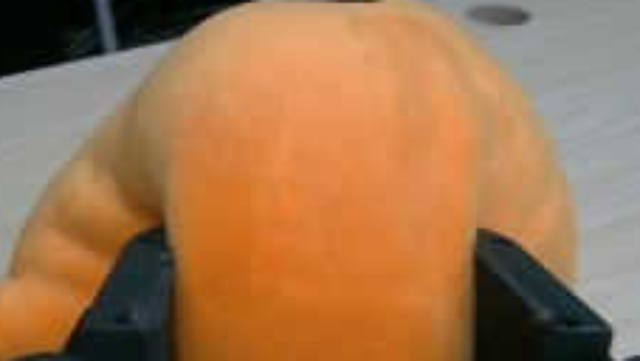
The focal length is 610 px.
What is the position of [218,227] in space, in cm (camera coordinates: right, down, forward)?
(-1.4, 0.7, 8.5)

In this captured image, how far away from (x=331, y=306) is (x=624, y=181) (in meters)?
0.280

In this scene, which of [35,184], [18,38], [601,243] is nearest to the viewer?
[601,243]

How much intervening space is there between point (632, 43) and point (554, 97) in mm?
113

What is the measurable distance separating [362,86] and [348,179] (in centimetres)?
1.5

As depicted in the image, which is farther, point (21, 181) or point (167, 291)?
point (21, 181)

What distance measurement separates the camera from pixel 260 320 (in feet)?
0.268

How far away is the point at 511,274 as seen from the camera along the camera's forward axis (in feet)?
0.273

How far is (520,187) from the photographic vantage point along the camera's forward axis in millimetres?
116

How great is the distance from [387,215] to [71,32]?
73.88 inches

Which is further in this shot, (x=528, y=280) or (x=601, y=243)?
(x=601, y=243)

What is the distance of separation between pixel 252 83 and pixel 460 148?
3.2 centimetres

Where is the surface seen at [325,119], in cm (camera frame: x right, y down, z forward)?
(0.1, -0.9, 8.8)

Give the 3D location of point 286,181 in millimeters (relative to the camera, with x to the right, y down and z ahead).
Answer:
(-5, 0, 85)

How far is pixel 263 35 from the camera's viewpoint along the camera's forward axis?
0.097 m

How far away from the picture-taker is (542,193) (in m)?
0.122

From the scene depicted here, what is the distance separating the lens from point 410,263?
0.085 metres

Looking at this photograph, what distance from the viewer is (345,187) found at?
86 millimetres

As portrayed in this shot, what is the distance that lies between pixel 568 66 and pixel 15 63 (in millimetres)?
1523

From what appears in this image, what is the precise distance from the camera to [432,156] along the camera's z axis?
0.091 metres

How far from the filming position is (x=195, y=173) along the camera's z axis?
0.087 metres

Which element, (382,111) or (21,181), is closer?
(382,111)

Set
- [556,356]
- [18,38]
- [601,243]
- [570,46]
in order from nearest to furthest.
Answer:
[556,356], [601,243], [570,46], [18,38]
